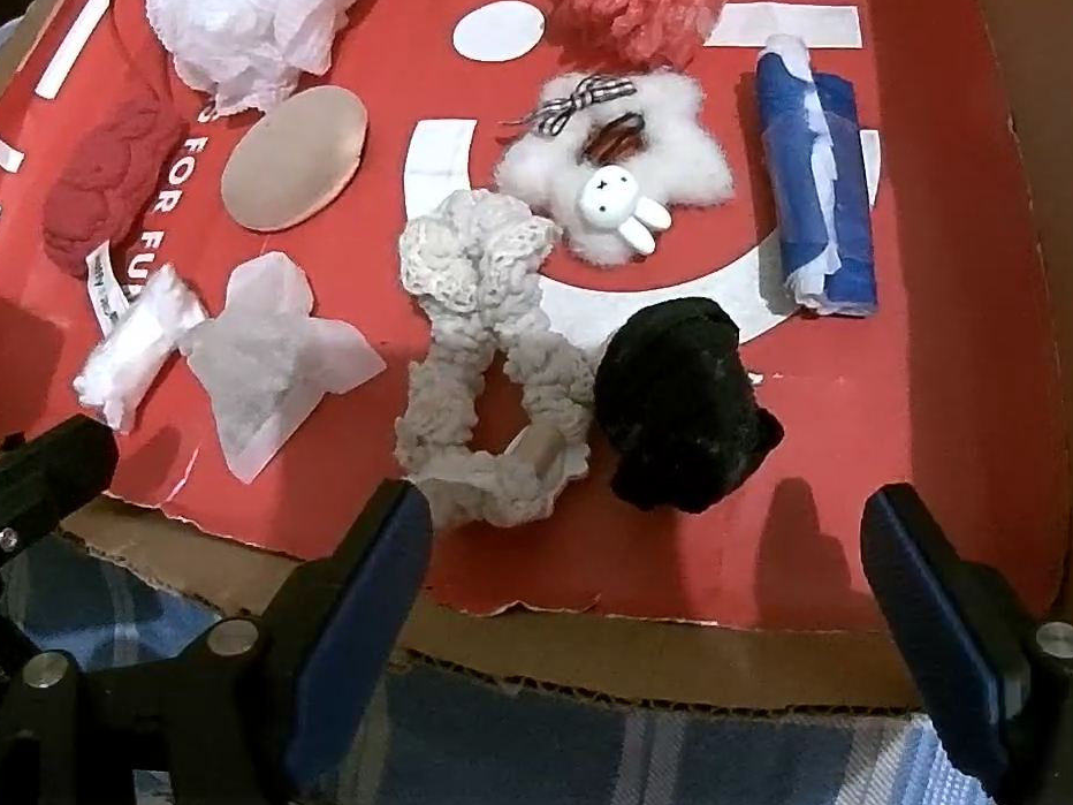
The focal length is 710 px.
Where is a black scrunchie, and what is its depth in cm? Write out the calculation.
Pixel: (676, 408)
Endpoints: (605, 440), (750, 375)
Size in pixels = √((750 - 605)² + (440 - 375)²) = 159 px
Real size ≈ 3.2 cm
Depth = focal length × real size / size in pixels = 710 × 3.2 / 159 = 14.3 cm
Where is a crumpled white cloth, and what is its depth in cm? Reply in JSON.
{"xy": [268, 367], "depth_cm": 16.0}
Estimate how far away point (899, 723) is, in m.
0.125
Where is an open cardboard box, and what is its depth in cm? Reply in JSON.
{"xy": [1049, 149], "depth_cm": 13.0}
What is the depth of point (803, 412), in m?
0.158
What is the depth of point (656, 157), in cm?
17.8
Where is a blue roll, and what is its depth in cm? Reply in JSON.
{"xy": [819, 176], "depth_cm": 16.4}
